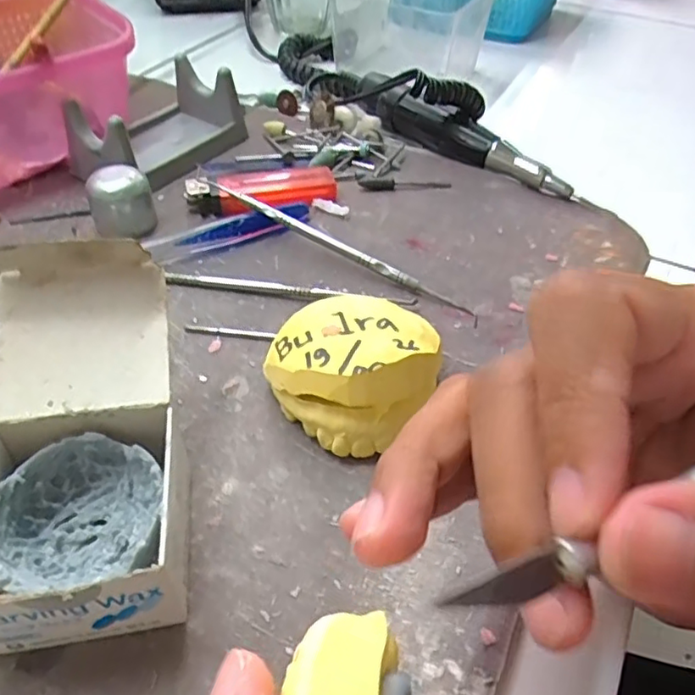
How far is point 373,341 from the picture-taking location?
212mm

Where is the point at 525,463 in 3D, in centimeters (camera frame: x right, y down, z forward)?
(3.3, 2.2, 11.4)

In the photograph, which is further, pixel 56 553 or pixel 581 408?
pixel 56 553

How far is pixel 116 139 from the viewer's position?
0.316 meters

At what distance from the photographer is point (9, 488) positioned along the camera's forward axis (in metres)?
0.178

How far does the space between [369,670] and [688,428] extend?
0.296 ft

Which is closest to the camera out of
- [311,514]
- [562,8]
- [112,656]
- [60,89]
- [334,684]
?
[334,684]

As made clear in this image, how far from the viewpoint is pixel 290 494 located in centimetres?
20.7

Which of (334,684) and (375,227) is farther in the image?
(375,227)

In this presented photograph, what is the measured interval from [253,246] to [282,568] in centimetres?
16.6

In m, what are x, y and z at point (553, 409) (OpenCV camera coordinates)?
(0.037, 0.011, 0.111)

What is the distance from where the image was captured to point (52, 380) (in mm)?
189

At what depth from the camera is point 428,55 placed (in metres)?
0.463

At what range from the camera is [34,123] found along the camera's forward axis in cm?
36.1

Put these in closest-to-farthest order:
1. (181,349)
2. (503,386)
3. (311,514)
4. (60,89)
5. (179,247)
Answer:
1. (503,386)
2. (311,514)
3. (181,349)
4. (179,247)
5. (60,89)

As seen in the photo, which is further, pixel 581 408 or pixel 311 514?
pixel 311 514

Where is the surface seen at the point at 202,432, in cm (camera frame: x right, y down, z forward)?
(-5.3, 3.1, 22.5)

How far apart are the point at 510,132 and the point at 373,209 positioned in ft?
1.309

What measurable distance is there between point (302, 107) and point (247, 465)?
0.301 meters

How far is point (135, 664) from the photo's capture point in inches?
6.63

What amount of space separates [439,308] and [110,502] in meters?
0.158

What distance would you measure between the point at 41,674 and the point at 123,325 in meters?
0.102

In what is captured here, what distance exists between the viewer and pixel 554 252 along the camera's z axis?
1.005ft
